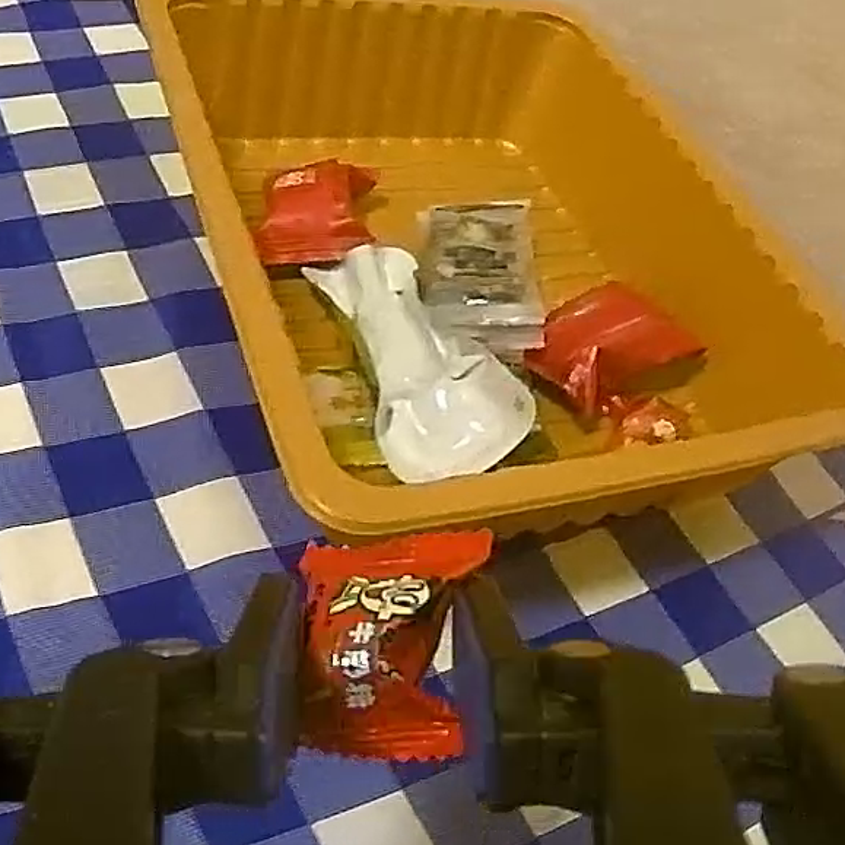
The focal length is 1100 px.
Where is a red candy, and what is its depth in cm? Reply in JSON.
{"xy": [609, 337], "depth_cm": 38.5}
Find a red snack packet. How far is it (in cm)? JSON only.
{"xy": [374, 600], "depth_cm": 14.3}
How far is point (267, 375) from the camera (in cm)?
28.5
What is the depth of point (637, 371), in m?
0.39
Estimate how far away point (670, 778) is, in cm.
7.6
